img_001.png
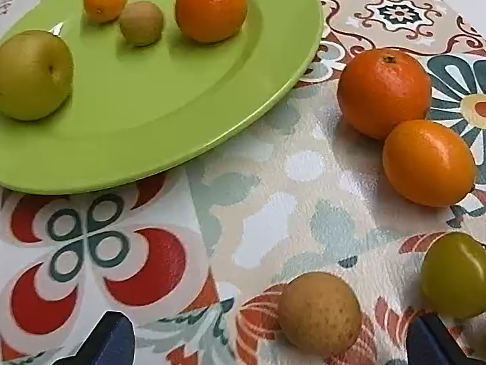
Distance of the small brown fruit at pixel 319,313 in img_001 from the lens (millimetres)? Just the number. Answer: 119
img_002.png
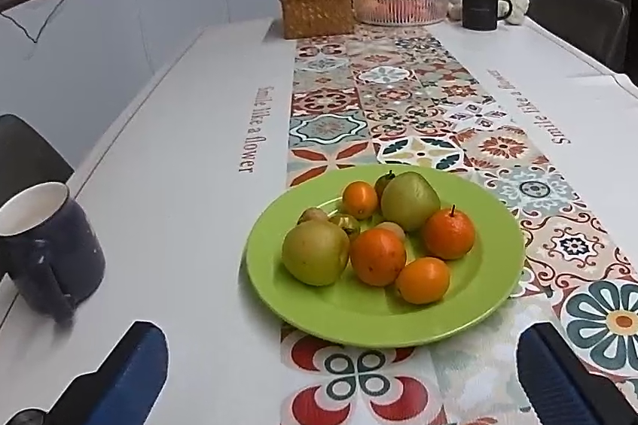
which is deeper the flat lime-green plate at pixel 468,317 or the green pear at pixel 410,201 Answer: green pear
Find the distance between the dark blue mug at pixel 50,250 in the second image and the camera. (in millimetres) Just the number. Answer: 309
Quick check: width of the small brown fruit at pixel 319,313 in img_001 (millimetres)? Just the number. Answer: 27
